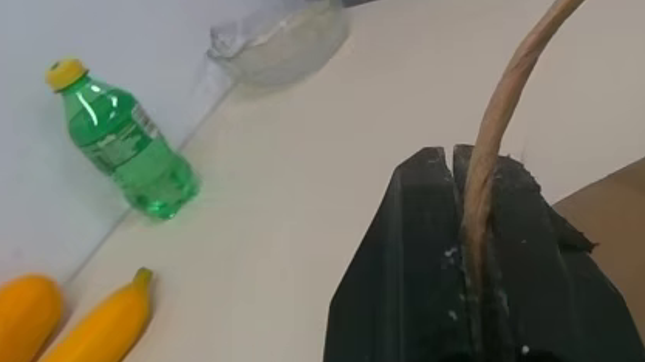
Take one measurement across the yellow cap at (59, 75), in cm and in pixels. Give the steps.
Physical span ≈ 2.9 cm
Edge pixels: (48, 84), (78, 62)
Span in the image = √((78 − 48)² + (84 − 62)²) = 37 px
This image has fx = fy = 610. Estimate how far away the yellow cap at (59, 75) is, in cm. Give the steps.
Depth = focal length × physical span ÷ span in the image = 610 × 2.9 ÷ 37 = 47.8 cm
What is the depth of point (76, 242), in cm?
55.2
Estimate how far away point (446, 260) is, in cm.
6.5
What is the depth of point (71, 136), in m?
0.51
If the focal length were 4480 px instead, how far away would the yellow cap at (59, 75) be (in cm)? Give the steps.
Depth = focal length × physical span ÷ span in the image = 4480 × 2.9 ÷ 37 = 351.1 cm
